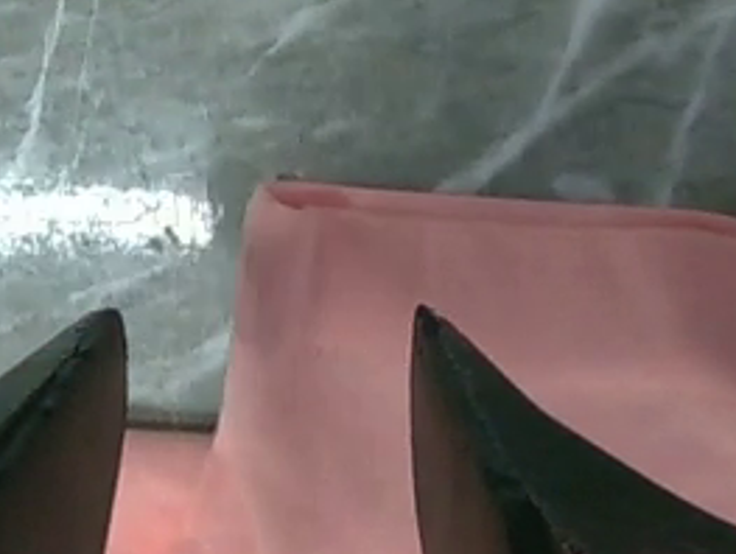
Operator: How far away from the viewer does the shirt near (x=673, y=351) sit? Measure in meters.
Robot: Roughly 0.179 m from the viewpoint.
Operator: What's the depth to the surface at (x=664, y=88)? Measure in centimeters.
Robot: 16.3 cm, roughly.
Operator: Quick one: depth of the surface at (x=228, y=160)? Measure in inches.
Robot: 6.8 in.
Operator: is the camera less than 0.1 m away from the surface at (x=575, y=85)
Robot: No
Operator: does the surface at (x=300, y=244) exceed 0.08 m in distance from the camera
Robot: Yes
